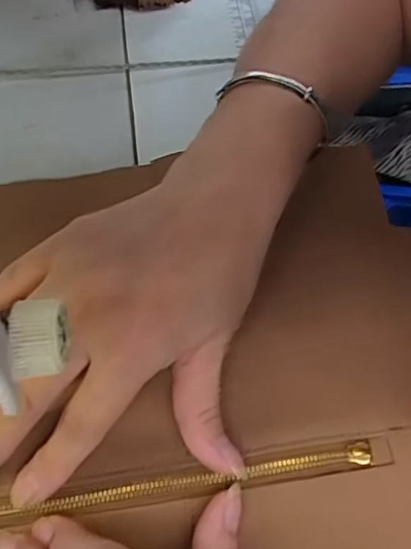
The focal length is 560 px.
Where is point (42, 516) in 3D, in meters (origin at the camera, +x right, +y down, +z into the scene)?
(-0.068, 0.100, 0.241)

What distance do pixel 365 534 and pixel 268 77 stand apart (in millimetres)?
210

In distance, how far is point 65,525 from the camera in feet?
0.759

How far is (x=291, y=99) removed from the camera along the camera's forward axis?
0.263 m

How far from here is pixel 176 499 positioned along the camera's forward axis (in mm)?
246

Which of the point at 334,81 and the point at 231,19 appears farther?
the point at 231,19

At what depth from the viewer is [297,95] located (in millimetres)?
264

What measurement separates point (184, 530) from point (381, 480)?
0.087 m

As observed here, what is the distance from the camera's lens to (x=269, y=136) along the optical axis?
0.824 feet

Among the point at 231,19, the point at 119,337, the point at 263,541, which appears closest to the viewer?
the point at 119,337

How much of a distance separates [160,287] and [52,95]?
197 mm

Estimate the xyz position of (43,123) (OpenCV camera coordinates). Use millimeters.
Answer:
(-103, -96, 347)

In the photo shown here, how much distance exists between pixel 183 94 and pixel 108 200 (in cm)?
9.8

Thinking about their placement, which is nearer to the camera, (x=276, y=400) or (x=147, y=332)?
(x=147, y=332)

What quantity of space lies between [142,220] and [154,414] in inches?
3.47

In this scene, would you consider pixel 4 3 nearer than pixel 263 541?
No

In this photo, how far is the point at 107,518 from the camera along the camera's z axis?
0.796 ft

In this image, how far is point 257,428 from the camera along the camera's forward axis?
0.257 meters

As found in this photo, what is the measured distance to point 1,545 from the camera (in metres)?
0.237

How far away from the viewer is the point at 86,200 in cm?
31.7

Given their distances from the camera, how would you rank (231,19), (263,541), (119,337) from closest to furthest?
1. (119,337)
2. (263,541)
3. (231,19)

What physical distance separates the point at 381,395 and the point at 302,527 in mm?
67

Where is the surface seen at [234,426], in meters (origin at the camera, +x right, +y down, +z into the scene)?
(0.013, 0.069, 0.259)
